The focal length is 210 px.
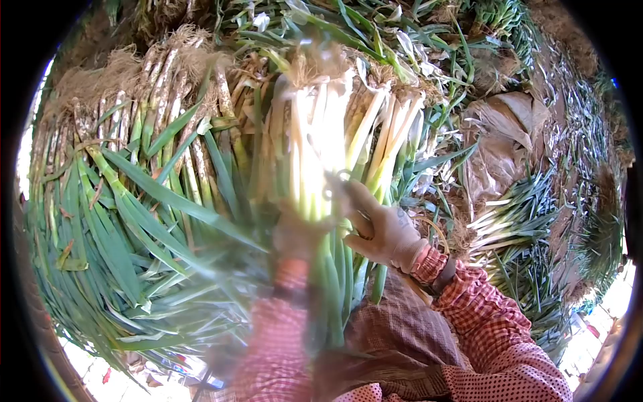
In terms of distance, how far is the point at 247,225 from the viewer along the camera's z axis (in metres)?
0.491

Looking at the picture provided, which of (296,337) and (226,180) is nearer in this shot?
(296,337)

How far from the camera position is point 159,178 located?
0.337 m

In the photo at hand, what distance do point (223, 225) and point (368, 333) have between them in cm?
41.7

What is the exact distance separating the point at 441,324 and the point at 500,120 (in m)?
0.979

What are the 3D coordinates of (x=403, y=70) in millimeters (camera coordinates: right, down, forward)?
(224, -428, 479)

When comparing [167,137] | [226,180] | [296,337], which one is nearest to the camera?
[296,337]

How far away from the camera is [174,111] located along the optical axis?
33.8 cm

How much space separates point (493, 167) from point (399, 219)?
932 millimetres

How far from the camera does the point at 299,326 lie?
0.290m

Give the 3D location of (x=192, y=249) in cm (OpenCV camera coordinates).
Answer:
(-36.6, 9.6, 46.1)

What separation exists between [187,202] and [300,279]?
0.914 feet

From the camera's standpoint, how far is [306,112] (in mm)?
390

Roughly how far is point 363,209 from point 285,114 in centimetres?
33.1

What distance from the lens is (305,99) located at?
0.384m

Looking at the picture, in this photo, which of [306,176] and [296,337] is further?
[306,176]

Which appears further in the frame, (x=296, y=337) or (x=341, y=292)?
(x=341, y=292)

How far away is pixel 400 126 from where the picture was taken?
1.551 feet

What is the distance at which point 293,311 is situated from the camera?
11.51 inches

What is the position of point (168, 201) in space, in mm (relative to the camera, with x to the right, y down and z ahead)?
(-323, -25, 324)

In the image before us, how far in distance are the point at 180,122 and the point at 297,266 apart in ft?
1.335

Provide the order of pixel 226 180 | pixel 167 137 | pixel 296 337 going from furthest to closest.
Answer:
pixel 226 180
pixel 167 137
pixel 296 337

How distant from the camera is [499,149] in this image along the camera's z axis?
763mm
